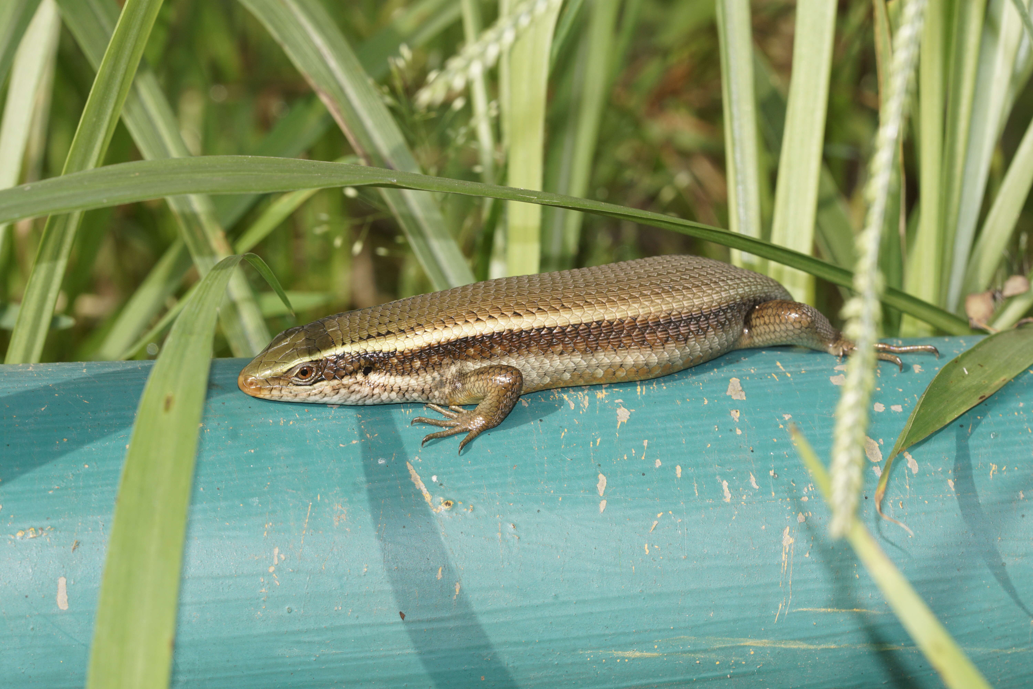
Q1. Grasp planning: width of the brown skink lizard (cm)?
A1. about 1.6 cm

